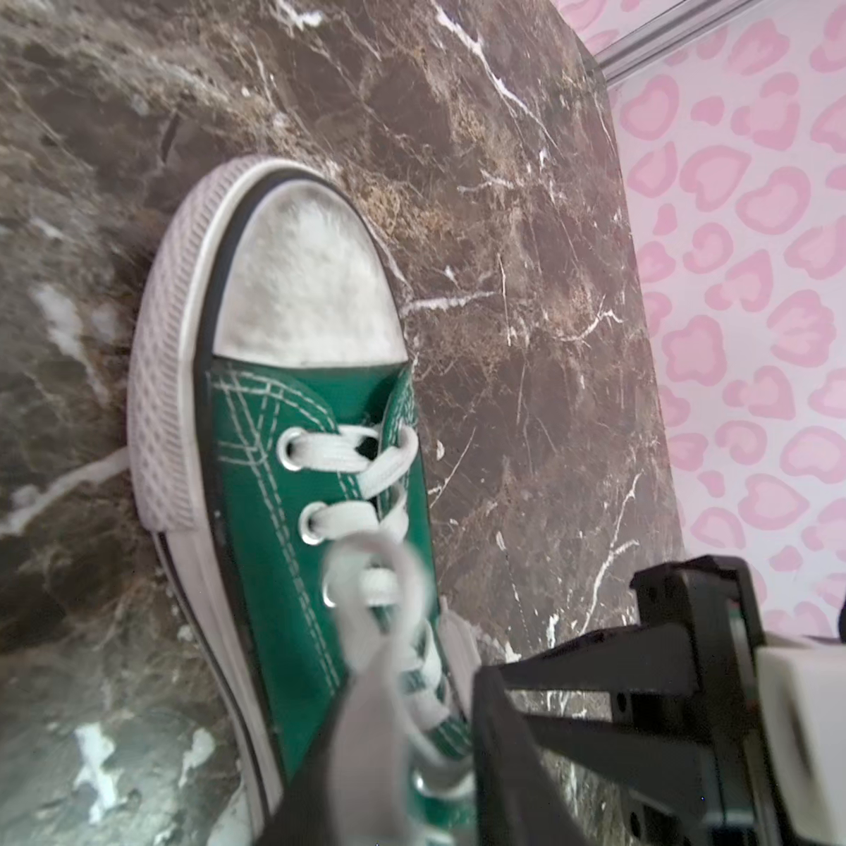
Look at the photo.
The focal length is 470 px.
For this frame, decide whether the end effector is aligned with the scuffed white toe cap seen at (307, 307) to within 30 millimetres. no
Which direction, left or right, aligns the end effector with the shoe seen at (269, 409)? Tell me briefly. Should be left.
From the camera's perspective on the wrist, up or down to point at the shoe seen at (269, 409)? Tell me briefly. Go up to aim at the shoe seen at (269, 409).
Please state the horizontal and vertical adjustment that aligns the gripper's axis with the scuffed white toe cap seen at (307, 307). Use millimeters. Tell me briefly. Go 26 millimetres left and 59 millimetres up.
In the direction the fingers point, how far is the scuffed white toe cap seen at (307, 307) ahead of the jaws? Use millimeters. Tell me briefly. 57 millimetres along the approach axis.
